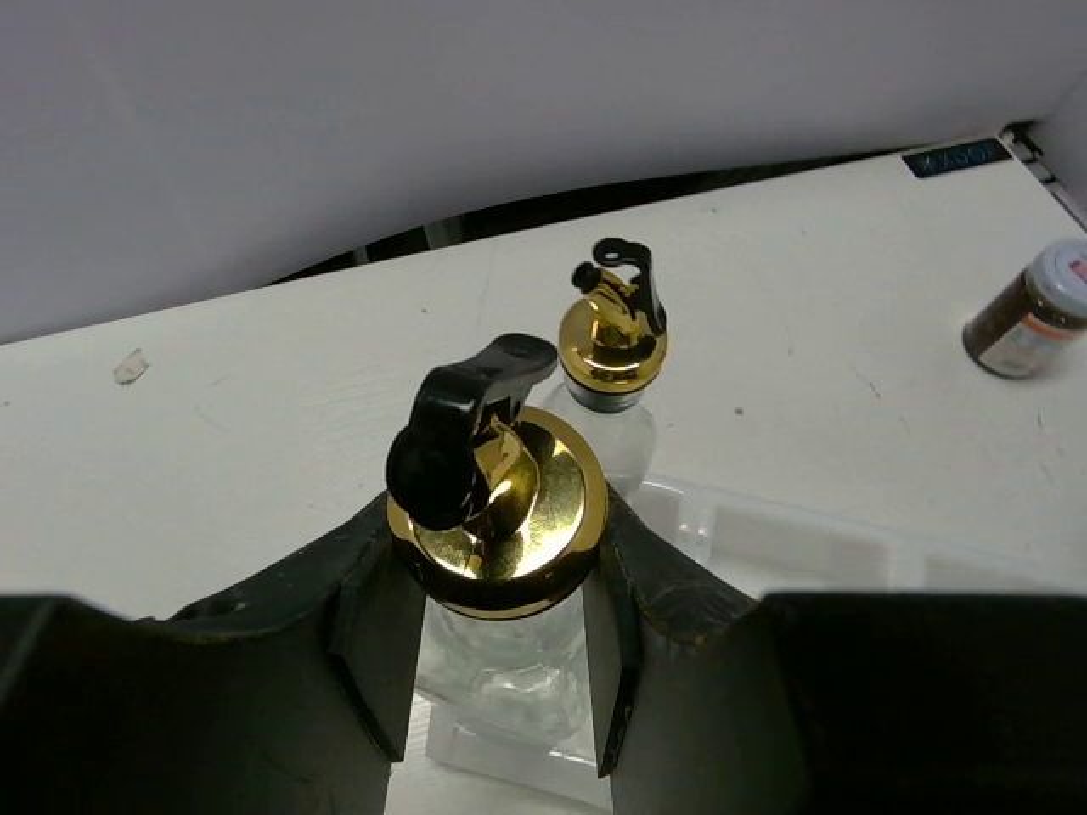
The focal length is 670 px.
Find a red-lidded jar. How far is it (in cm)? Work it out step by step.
Position in the image: (1036, 318)
Endpoints: (1012, 282), (1070, 342)
Size in pixels = sqrt((1070 - 1012)**2 + (342 - 282)**2) = 83 px
Real size ~ 5.8 cm
Distance = focal length * real size / size in pixels = 670 * 5.8 / 83 = 46.8 cm
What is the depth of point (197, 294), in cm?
55.9
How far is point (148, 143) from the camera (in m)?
0.444
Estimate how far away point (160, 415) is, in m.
0.496
